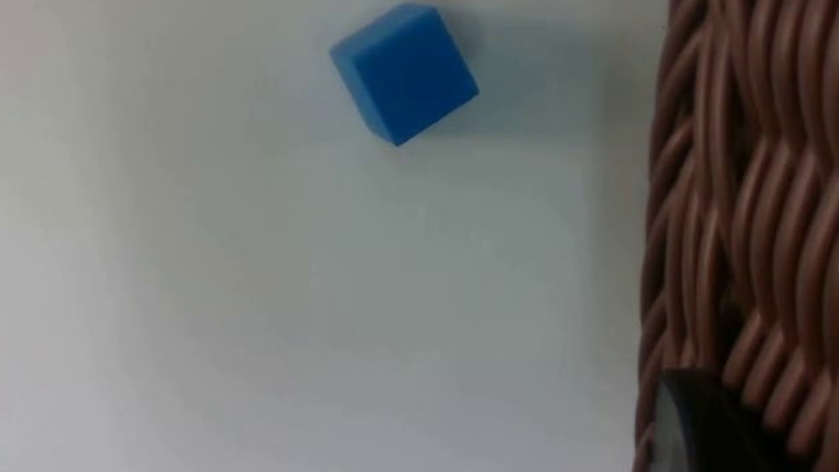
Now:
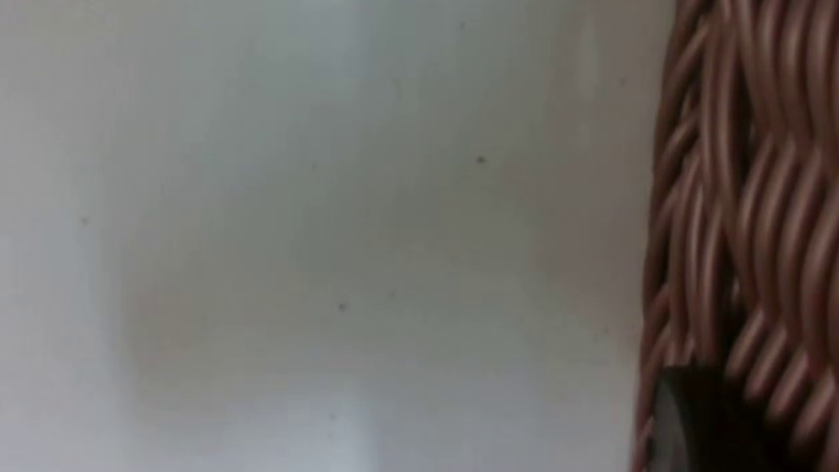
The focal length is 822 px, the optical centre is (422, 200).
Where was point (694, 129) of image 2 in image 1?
moved
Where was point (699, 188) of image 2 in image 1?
moved
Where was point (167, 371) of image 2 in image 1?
out of view
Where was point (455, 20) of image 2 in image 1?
out of view
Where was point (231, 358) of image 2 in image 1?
out of view
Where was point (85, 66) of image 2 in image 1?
out of view
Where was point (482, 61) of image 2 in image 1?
out of view
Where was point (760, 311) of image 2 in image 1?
moved
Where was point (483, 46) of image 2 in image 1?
out of view
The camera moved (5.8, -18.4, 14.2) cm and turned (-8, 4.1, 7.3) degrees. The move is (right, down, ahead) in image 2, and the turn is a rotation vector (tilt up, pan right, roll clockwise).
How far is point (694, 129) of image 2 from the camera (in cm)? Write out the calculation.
In image 1: it moved, so can't triangulate
Depth by eye ≈ 12.4 cm
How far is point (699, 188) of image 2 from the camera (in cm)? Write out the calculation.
In image 1: it moved, so can't triangulate
Depth by eye ≈ 12.3 cm
